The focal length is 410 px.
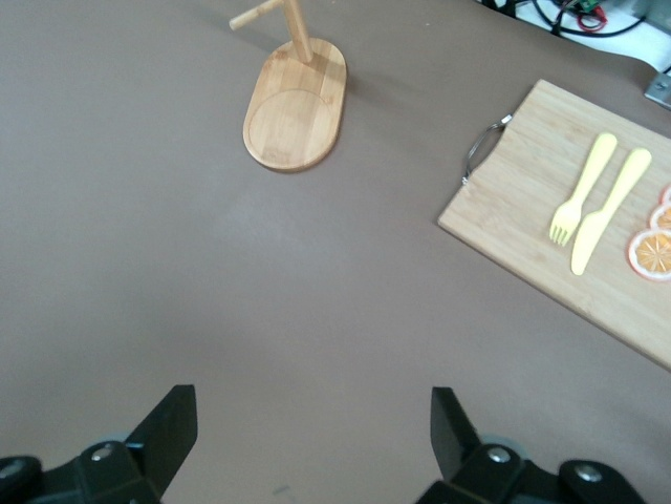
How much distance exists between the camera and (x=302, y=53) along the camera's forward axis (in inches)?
22.90

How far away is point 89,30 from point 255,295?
0.577 metres

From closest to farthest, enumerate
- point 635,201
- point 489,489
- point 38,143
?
point 489,489, point 635,201, point 38,143

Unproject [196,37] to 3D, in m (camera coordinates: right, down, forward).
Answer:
(-0.232, -0.358, 0.659)

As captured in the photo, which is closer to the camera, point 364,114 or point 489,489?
point 489,489

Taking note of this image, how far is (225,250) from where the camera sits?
54.1cm

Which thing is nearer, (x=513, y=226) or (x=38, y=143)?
(x=513, y=226)

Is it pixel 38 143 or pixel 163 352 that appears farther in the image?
pixel 38 143

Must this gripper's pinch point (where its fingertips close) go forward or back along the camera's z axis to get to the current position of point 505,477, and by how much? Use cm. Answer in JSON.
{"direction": "back", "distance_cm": 6.8}

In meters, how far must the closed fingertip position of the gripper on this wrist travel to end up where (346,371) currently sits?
0.319

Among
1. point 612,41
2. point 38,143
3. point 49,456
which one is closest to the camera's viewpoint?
point 49,456

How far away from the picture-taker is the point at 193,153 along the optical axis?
1.948 feet

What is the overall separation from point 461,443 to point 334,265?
40.4 centimetres

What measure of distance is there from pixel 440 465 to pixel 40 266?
2.101 ft

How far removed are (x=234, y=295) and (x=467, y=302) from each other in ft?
0.946

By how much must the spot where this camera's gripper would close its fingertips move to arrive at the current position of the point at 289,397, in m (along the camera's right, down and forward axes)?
(-0.047, 0.103, 0.312)

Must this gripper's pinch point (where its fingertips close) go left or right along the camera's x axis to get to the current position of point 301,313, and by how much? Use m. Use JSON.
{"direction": "left", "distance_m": 0.036}

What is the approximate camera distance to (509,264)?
0.469m

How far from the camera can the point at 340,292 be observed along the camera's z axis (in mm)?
503

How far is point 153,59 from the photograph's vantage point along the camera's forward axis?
25.91 inches

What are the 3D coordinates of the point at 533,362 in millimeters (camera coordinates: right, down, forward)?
(216, 118, 449)

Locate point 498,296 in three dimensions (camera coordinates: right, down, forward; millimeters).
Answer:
(187, 47, 474)

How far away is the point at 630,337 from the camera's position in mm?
429

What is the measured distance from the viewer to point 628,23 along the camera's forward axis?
56.0 cm

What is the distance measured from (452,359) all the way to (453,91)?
0.359 metres

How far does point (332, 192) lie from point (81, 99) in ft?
1.511

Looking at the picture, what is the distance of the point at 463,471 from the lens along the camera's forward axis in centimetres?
9.8
